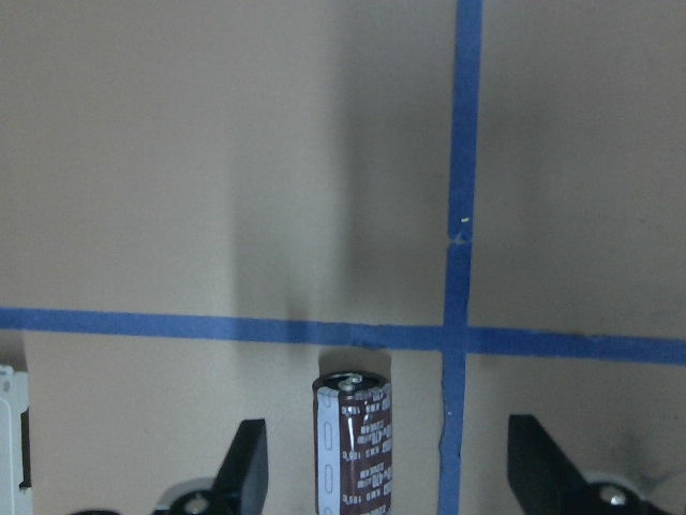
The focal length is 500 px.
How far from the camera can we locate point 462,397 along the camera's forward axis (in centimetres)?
20.6

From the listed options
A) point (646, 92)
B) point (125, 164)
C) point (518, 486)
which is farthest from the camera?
point (125, 164)

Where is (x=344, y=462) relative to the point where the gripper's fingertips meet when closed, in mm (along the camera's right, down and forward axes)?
(-13, 17, 22)

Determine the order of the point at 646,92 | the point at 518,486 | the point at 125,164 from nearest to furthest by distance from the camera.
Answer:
the point at 518,486 < the point at 646,92 < the point at 125,164

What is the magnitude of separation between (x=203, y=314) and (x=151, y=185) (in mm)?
60

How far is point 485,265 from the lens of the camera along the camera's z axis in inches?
7.93

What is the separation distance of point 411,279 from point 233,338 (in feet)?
0.262

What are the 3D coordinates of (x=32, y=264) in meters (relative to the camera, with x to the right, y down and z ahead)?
(-0.139, 0.003, 0.218)

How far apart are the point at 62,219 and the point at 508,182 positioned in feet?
0.623

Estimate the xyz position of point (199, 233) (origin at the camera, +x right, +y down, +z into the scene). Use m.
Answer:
(-0.063, -0.010, 0.211)

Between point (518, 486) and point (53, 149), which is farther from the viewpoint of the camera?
point (53, 149)

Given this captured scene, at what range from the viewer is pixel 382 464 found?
0.616 ft

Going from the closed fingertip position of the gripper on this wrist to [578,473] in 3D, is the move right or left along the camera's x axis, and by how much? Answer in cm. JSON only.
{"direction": "right", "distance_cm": 4.2}

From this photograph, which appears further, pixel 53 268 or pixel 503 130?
pixel 53 268

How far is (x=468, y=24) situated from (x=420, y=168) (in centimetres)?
5.9

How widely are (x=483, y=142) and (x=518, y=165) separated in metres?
0.017

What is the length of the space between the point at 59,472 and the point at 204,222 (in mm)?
133

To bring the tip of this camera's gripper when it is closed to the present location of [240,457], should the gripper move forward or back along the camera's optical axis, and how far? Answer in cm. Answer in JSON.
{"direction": "back", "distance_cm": 3.4}

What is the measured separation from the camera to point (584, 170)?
0.195 m

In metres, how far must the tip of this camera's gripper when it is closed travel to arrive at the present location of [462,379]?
0.058

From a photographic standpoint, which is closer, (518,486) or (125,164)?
(518,486)

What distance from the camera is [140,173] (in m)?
0.211

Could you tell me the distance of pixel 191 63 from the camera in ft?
0.676

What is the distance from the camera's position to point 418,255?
8.02 inches

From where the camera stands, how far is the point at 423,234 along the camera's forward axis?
20.3 cm

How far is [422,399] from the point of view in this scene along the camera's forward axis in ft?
0.682

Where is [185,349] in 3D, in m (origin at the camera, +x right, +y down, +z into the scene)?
(-0.070, 0.040, 0.215)
